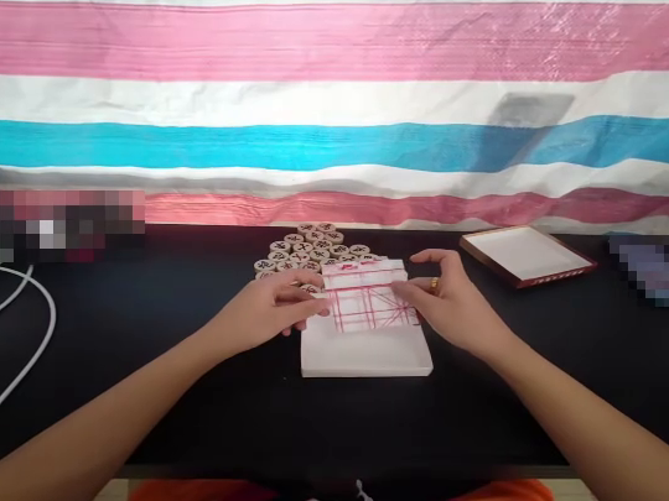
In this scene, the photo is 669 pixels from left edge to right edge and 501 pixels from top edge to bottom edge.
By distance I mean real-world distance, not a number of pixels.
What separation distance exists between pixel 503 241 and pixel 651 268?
182 millimetres

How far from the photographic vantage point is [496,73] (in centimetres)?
36.8

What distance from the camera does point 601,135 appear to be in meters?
0.458

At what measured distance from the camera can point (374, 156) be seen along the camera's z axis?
1.524ft

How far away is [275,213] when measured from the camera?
56.1 cm

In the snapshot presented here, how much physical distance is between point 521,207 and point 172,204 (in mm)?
487

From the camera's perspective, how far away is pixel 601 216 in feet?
1.947

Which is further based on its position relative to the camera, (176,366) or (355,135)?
(355,135)

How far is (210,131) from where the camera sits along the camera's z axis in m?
0.419

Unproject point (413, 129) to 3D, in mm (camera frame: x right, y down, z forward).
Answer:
(84, -171, 428)

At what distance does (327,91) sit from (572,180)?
1.095 ft

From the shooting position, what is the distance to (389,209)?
1.780 feet

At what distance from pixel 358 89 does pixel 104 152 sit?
30.5 centimetres

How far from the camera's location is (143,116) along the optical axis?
40.4 cm

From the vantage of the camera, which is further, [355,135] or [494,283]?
[494,283]

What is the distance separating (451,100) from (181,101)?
0.263m

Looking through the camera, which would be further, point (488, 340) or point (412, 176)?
point (412, 176)

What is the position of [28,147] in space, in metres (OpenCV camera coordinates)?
(-0.360, -0.160, 0.467)

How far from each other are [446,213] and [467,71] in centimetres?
24.3

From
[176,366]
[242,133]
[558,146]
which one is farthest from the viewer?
[558,146]

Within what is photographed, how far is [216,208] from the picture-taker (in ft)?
1.808

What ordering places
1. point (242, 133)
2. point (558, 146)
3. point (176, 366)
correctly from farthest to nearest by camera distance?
1. point (558, 146)
2. point (242, 133)
3. point (176, 366)

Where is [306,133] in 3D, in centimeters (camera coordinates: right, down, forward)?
(-3.0, -16.5, 42.6)
